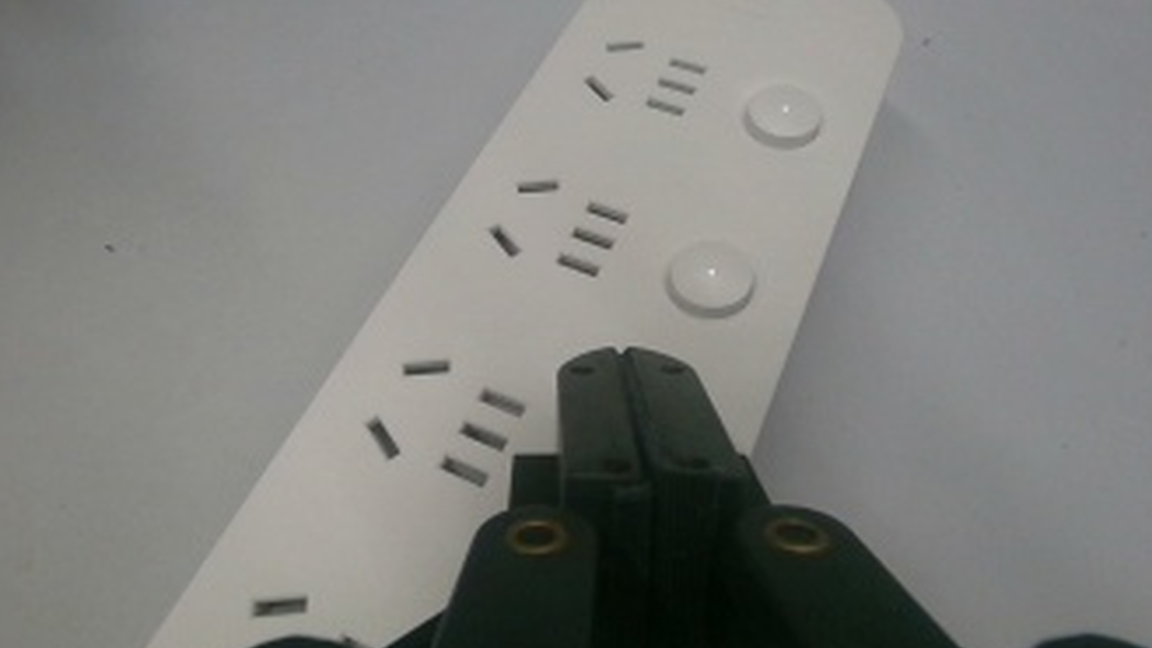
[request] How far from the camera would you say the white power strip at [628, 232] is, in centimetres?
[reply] approx. 13.9 cm
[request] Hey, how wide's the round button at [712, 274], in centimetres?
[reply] approx. 1.5 cm
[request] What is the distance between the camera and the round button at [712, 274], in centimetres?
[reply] approx. 13.2 cm
